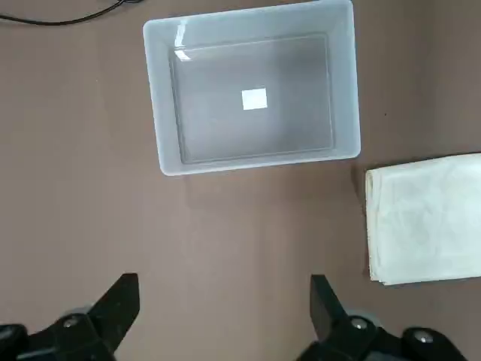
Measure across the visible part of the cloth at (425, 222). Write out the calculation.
Actual span: about 23.8 cm
Opposite edges: (421, 161), (429, 280)
Span in pixels = sqrt((429 - 421)^2 + (280 - 161)^2) = 119 px
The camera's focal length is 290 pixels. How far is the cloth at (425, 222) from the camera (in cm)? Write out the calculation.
Distance = focal length * actual span / span in pixels = 290 * 23.8 / 119 = 58.0 cm
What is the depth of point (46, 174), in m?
0.58
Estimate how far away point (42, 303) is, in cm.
61.5
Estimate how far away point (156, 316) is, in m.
0.61
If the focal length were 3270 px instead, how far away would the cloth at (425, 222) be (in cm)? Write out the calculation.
Distance = focal length * actual span / span in pixels = 3270 * 23.8 / 119 = 654.0 cm
